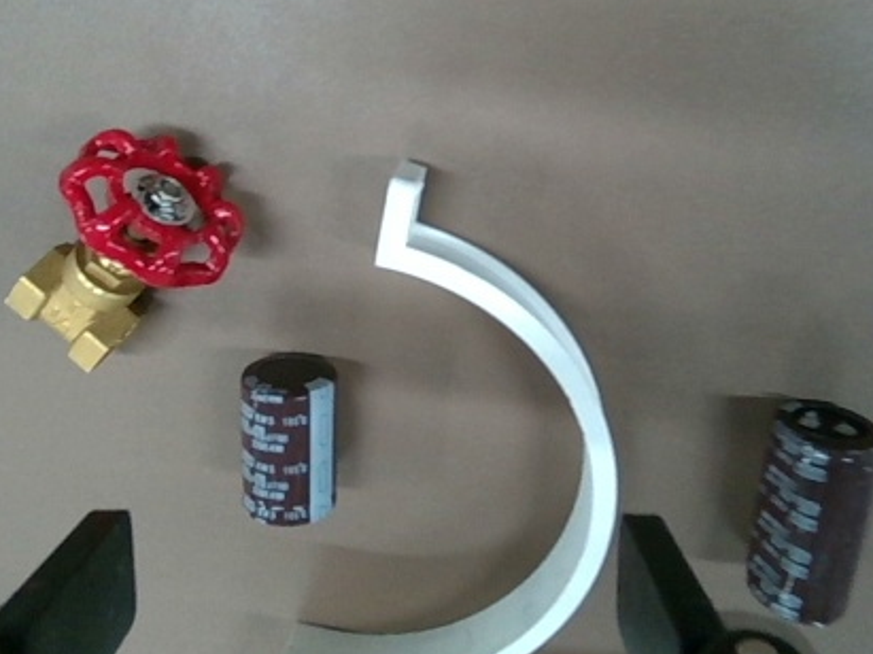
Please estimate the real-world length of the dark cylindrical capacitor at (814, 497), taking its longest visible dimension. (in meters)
Around 0.066 meters.
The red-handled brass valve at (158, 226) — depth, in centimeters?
Around 21.7 centimeters.
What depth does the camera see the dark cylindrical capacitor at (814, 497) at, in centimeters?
Around 23.7 centimeters.
